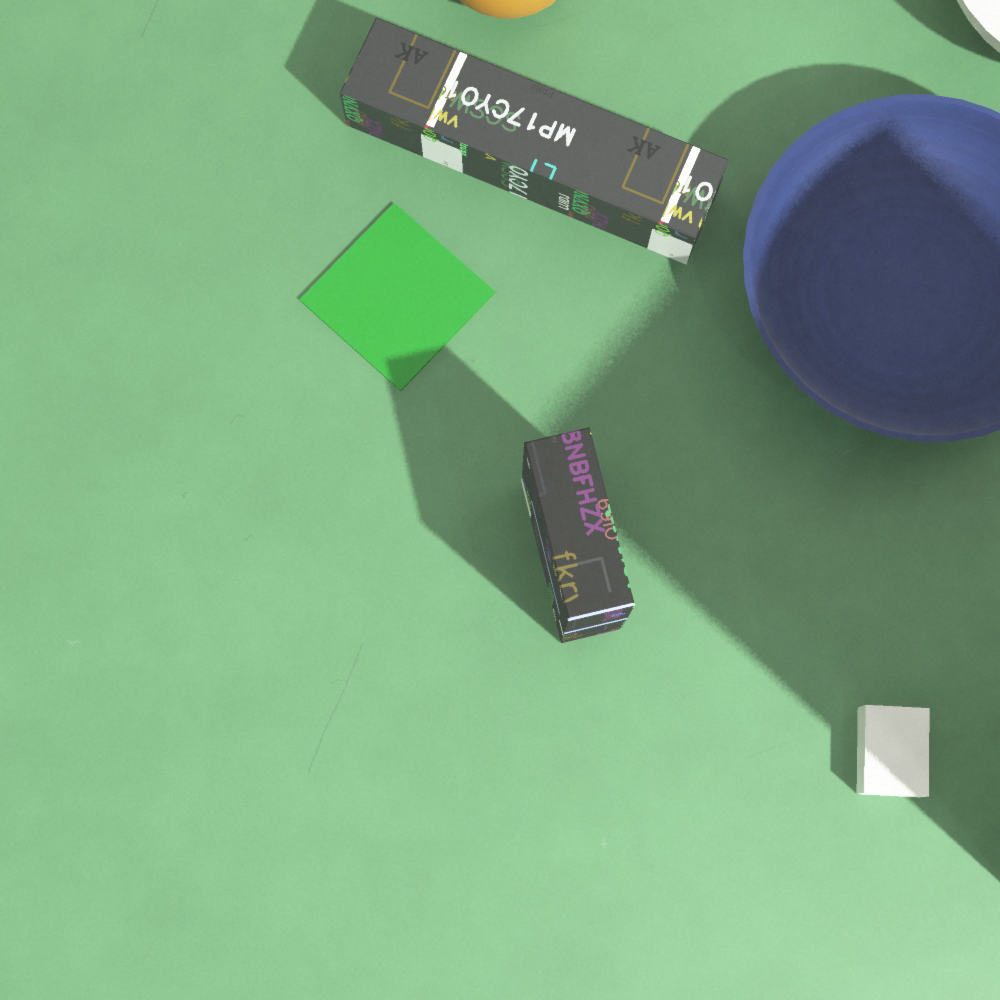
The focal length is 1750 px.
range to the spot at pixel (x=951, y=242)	83.8 cm
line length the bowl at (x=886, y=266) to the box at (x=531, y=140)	18.0 cm
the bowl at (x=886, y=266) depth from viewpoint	83.6 cm
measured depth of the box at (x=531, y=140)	81.1 cm
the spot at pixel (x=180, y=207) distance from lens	84.6 cm
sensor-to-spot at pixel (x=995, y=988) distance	77.6 cm
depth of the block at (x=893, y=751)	77.9 cm
